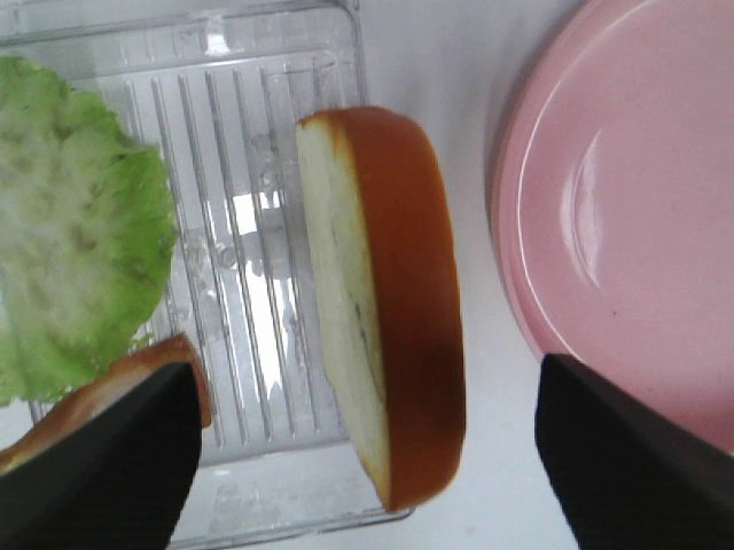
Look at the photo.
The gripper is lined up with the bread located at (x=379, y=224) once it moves 3mm to the right and 37mm up.
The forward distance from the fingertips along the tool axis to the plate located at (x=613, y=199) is 140mm.
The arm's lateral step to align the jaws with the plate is 111mm to the right.
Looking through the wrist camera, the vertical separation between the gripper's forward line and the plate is 4mm up.
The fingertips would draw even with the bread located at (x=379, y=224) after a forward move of 8mm.
